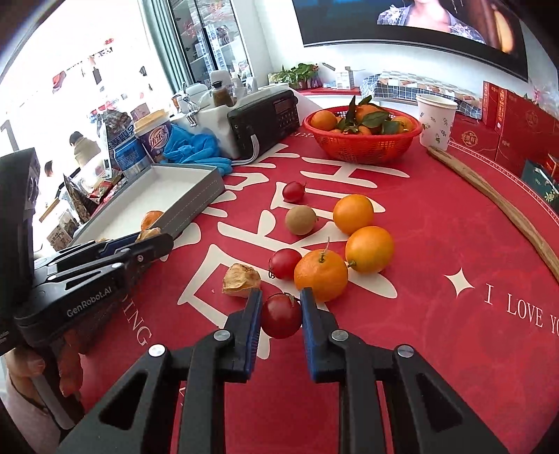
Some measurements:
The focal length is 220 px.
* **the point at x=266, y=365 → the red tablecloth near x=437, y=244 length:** 16.2 centimetres
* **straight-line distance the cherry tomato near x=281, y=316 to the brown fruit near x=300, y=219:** 9.1 centimetres
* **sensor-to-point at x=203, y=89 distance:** 29.5 centimetres
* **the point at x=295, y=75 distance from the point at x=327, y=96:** 38.4 centimetres
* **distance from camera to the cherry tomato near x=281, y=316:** 10.6 centimetres
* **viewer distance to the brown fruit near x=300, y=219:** 17.5 centimetres
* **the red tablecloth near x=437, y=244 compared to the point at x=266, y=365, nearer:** the point at x=266, y=365
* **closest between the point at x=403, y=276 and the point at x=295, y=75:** the point at x=403, y=276
